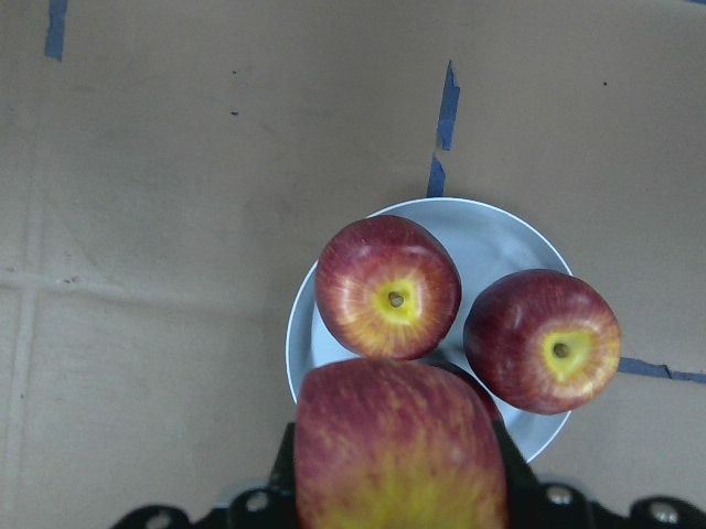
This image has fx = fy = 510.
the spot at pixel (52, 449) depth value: 32.0 cm
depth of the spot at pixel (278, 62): 30.1 cm
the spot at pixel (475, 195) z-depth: 31.5 cm
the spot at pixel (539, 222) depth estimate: 31.9 cm
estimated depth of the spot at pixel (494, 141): 31.2 cm
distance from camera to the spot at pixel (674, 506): 10.2 cm
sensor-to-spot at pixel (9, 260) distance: 30.7 cm
